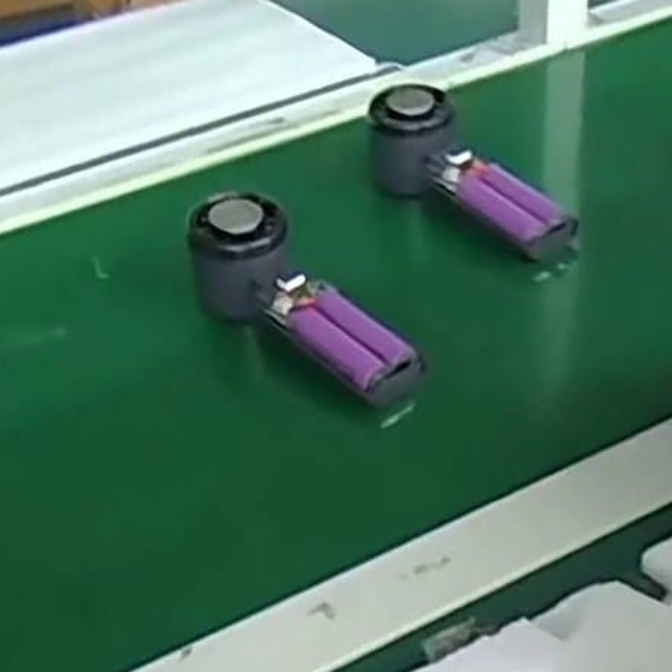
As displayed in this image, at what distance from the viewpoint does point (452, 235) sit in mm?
674

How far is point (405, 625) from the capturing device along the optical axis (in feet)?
1.36

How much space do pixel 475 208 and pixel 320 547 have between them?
227mm

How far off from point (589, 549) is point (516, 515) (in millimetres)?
35

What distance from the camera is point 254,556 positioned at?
2.118ft

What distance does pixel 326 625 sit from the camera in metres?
0.42

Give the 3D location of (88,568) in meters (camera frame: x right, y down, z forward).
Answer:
(-0.154, 0.144, 0.640)

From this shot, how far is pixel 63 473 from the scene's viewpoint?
2.090 feet

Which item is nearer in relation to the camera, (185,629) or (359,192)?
(185,629)

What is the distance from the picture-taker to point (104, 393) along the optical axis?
2.079 feet

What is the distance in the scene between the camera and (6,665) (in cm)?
62.0

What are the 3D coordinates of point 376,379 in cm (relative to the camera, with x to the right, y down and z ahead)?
(2.0, 2.2, 52.6)

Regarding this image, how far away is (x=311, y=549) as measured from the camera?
64.4 centimetres

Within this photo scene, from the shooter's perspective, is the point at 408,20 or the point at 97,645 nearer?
the point at 97,645

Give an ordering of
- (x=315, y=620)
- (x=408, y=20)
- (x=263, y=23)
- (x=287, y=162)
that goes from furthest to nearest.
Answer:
1. (x=408, y=20)
2. (x=263, y=23)
3. (x=287, y=162)
4. (x=315, y=620)

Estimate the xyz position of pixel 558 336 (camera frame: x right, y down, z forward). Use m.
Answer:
(0.145, 0.001, 0.690)

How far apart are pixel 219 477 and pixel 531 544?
25.2 cm

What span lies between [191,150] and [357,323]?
303 millimetres

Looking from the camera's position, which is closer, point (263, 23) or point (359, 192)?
point (359, 192)

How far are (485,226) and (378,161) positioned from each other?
0.326 ft

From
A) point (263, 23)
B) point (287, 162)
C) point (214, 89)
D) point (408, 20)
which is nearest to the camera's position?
point (287, 162)

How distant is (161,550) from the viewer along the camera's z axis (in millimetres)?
645

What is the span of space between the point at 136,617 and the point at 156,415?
128mm
